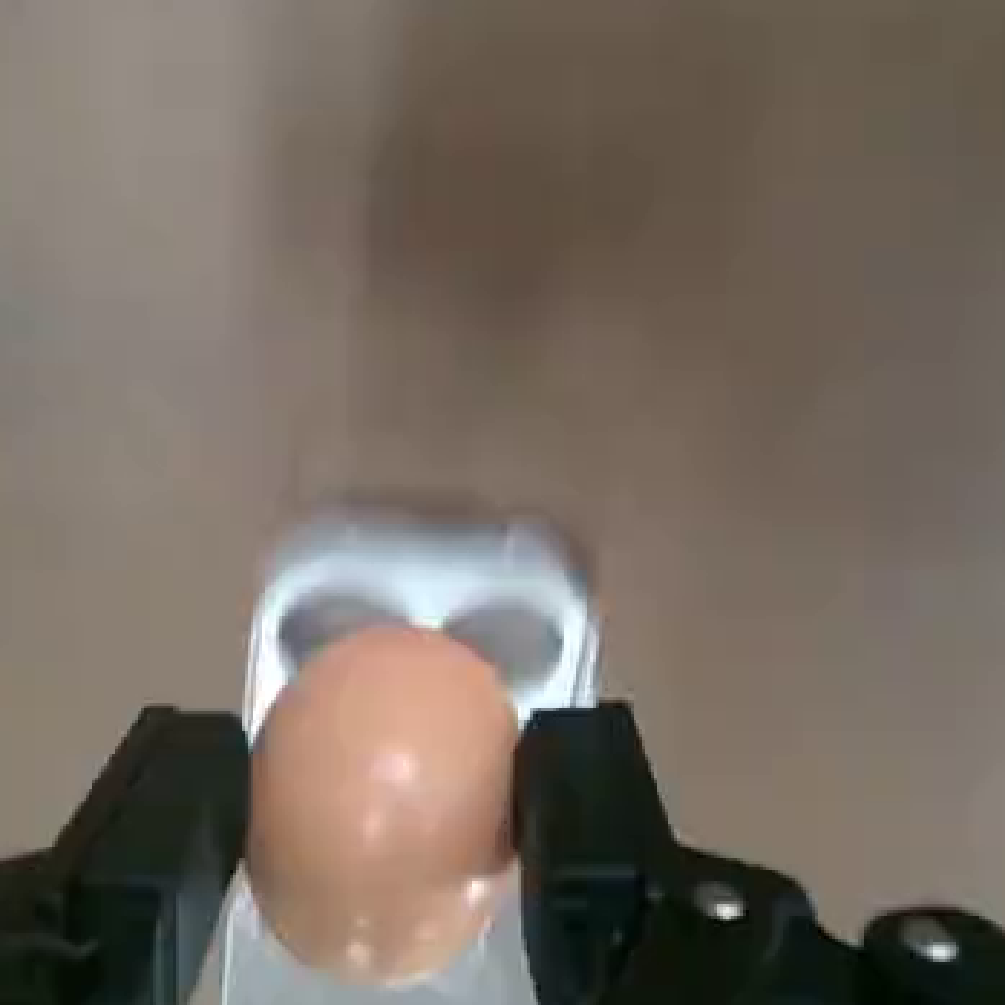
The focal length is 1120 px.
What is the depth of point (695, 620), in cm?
37.4
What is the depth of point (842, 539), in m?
0.370
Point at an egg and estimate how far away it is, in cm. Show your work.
Location: (381, 758)
Opposite edges: (372, 981), (389, 627)
Apparent span = √((389 − 372)² + (981 − 627)²) = 354 px
Physical span ≈ 4.0 cm
Depth = focal length × physical span / apparent span = 1120 × 4.0 / 354 = 12.7 cm
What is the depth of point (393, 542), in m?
0.331
